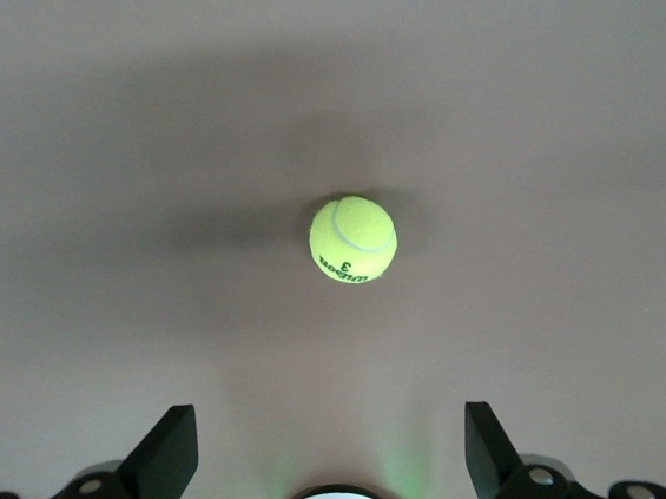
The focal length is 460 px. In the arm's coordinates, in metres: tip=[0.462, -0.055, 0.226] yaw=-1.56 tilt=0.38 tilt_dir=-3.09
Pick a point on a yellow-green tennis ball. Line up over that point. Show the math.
Yellow-green tennis ball: at (351, 237)
Spot straight below the gripper: (339, 206)
Error right in the image ≈ 0.009 m
Error up in the image ≈ -0.015 m
Image right, in the arm's axes = (cos(yaw), sin(yaw)) = (cos(-1.56), sin(-1.56)) = (0.011, -1.000)
Image up, in the arm's axes = (-sin(yaw), cos(yaw)) = (1.000, 0.011)
Move = error right · image right + error up · image up = 0.009 · (0.011, -1.000) + (-0.015) · (1.000, 0.011) = (-0.015, -0.009) m
Target = tip + move = (0.462, -0.055) + (-0.015, -0.009) = (0.447, -0.064) m
Distance to move = √((-0.015)² + (-0.009)²) = 0.017 m
Lined up to begin with (within 0.02 m)? 0.017 < 0.02, so yes
